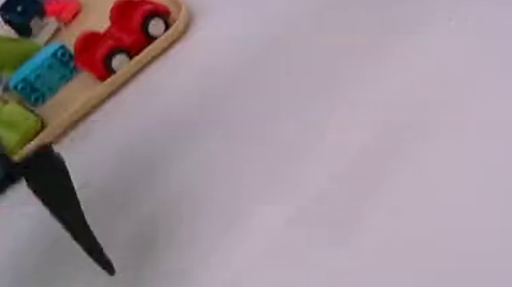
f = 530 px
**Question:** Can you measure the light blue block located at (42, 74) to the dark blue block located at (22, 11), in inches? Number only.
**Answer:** 3.8

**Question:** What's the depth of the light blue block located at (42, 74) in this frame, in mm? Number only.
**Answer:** 497

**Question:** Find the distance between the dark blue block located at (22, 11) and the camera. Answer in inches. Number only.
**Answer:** 21.3

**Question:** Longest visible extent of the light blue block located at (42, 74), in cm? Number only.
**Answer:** 6.3

